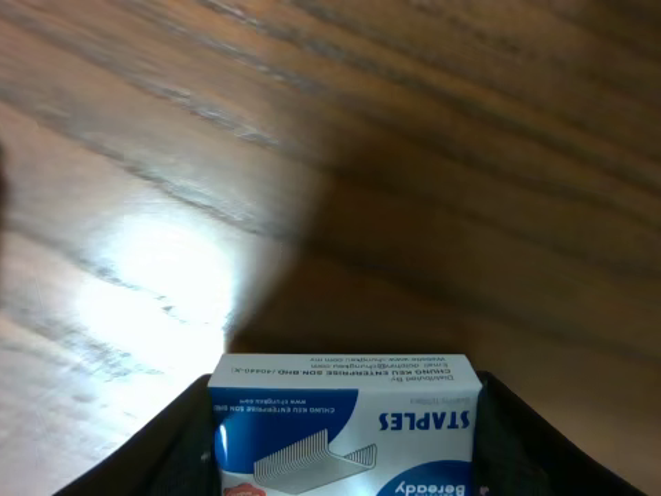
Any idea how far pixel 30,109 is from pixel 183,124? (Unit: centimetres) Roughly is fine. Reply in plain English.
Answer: Somewhere around 3 cm.
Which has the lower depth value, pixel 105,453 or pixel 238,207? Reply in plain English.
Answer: Pixel 238,207 is nearer.
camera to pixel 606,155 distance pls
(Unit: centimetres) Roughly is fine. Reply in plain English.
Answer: Close to 8 cm.
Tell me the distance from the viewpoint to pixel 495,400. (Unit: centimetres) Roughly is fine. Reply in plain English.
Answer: Depth: 8 cm.
